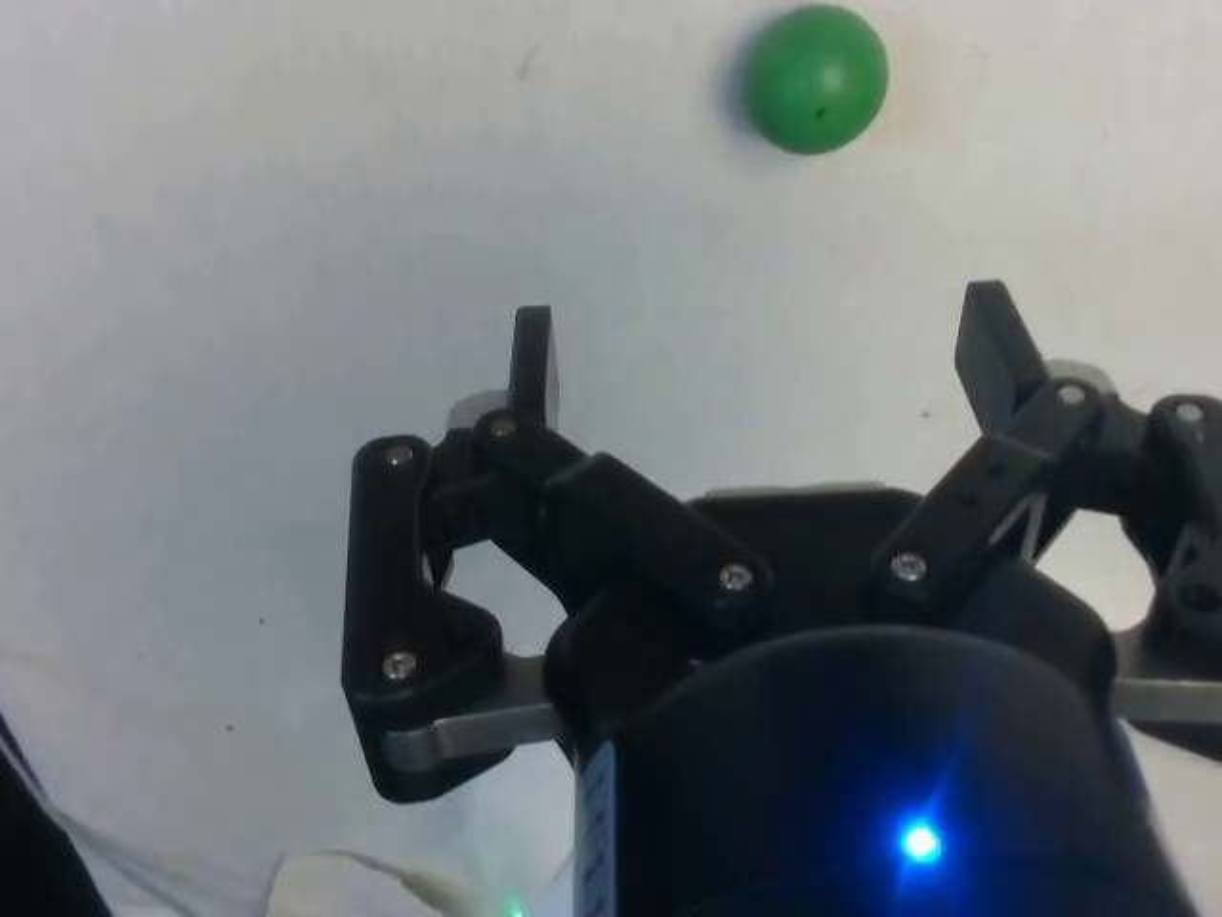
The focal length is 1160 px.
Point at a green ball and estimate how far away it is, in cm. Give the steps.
Location: (816, 65)
Edge pixels: (745, 80), (886, 80)
Size in the image = 886 - 745 = 141 px
Physical size: about 4.2 cm
Distance = focal length * physical size / size in the image = 1160 * 4.2 / 141 = 34.6 cm
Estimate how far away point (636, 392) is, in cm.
46.4
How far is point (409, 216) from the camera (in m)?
0.422
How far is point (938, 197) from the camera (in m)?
0.405
